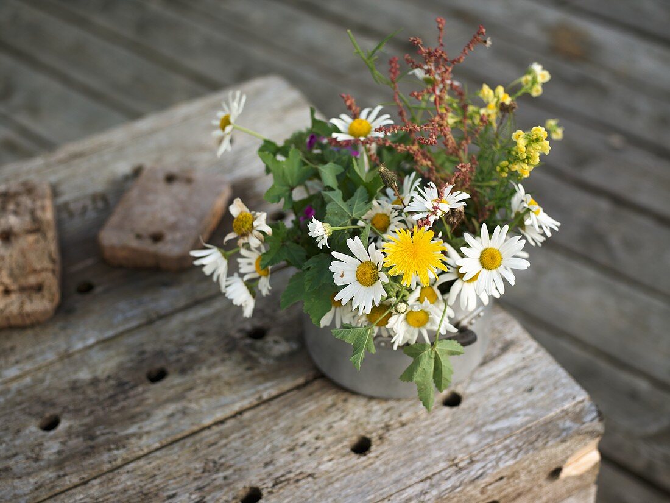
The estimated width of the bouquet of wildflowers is 24.0 centimeters.
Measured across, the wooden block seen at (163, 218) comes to 8.2 centimeters.
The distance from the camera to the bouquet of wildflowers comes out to 65.6 centimeters.
